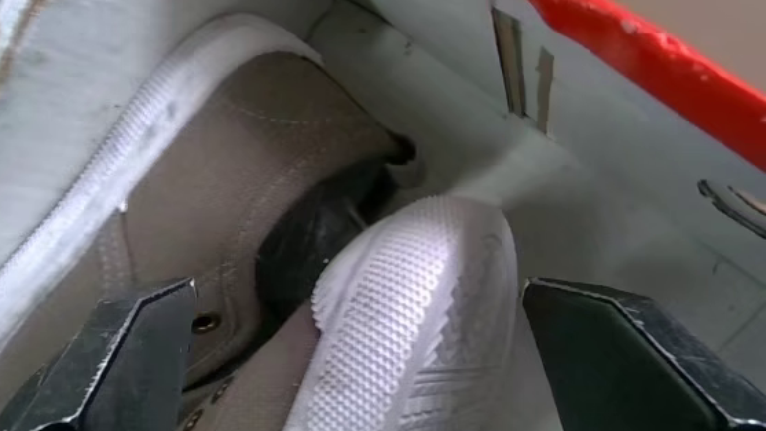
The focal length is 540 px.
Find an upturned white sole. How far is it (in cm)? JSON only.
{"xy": [416, 332], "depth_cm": 9.1}
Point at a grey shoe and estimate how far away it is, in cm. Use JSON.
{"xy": [202, 221], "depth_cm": 12.6}
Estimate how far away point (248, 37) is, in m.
0.13
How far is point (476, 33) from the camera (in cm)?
10.9
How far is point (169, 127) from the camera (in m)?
0.13
